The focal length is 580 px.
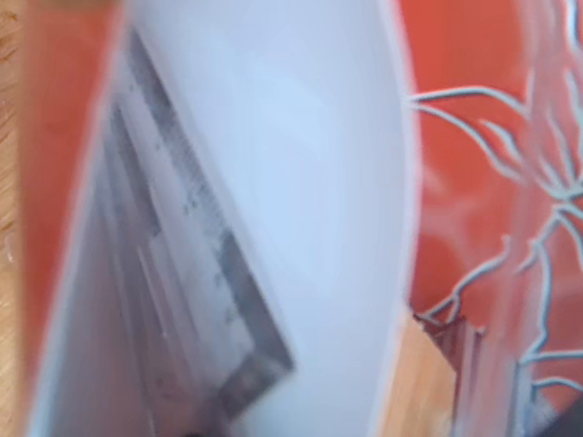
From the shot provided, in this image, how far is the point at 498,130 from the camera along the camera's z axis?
1.752 feet

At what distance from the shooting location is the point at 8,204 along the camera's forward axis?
30.5cm

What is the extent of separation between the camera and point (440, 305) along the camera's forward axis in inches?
25.12

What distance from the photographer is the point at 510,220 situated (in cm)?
57.1

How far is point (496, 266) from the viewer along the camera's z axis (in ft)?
1.96

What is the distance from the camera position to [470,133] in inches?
21.38

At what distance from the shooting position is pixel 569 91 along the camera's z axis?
1.649 ft
